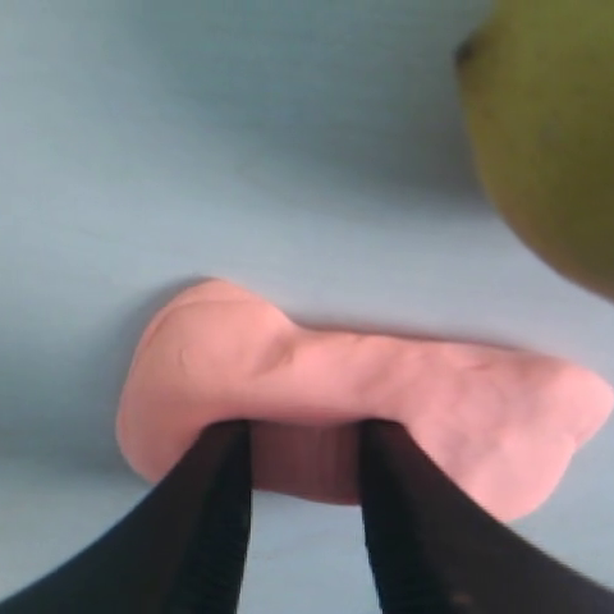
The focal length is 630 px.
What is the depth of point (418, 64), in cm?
9.9
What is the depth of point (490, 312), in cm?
11.2
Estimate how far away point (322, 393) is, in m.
0.11
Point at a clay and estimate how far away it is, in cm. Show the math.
Pixel: (500, 416)
Endpoints: (131, 367), (566, 468)
Size in the image = √((566 - 131)² + (468 - 367)²) = 447 px
Physical size ≈ 8.0 cm
Distance from the camera = focal length · physical size / size in the image = 630 · 8.0 / 447 = 11.3 cm
